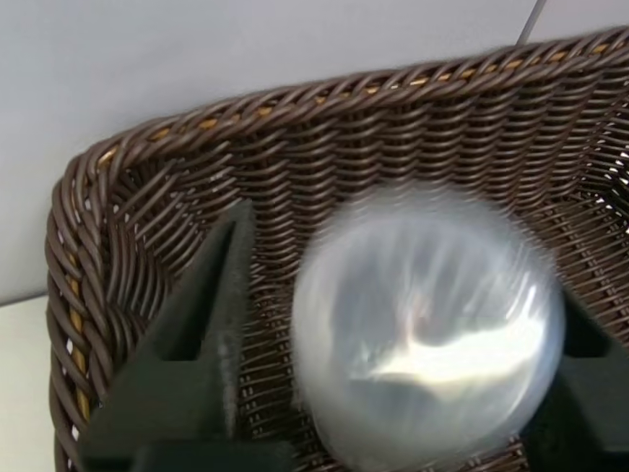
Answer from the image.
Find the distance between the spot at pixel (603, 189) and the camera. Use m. 0.268 m.
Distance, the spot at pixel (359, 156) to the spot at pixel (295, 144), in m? 0.030 m.
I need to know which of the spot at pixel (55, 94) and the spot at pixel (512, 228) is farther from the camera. The spot at pixel (512, 228).
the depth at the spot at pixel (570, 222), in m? 0.264 m.
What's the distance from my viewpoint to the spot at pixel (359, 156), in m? 0.198 m.
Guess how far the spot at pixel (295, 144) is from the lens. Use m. 0.184 m.
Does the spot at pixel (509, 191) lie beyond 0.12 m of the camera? Yes.
